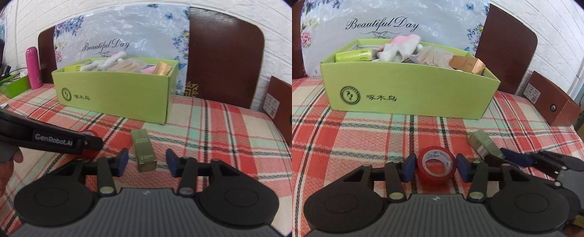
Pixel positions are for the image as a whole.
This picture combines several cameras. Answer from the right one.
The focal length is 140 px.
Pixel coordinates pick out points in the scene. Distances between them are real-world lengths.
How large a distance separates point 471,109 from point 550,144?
260mm

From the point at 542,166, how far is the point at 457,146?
0.435 ft

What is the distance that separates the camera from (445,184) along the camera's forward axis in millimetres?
148

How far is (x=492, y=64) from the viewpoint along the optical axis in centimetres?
33.3

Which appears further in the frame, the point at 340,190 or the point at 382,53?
the point at 382,53

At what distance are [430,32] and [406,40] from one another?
7.9 centimetres

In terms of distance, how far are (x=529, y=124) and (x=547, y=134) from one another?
7.4 centimetres

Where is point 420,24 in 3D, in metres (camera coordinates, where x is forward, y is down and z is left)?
(0.238, -0.216, 0.034)

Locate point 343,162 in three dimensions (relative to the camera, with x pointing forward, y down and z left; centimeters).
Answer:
(13.3, 4.8, 11.4)

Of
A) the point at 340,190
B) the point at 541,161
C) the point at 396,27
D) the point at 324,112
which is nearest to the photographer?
the point at 340,190

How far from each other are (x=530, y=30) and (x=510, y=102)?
0.802ft

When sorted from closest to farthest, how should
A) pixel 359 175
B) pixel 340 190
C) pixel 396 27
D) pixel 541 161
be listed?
pixel 340 190
pixel 359 175
pixel 541 161
pixel 396 27

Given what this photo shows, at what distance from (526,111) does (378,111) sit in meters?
0.380

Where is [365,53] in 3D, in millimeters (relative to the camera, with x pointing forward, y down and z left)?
(165, -105, 107)

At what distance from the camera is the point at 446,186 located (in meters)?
0.147

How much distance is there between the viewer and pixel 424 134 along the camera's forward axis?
197 millimetres

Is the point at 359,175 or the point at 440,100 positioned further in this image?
the point at 440,100

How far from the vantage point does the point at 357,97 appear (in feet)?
0.573

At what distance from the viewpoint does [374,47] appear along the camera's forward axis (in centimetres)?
25.0

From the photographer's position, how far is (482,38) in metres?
0.278

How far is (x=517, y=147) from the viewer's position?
0.744 feet

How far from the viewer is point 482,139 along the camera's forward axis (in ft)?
0.620

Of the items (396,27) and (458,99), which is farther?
(396,27)
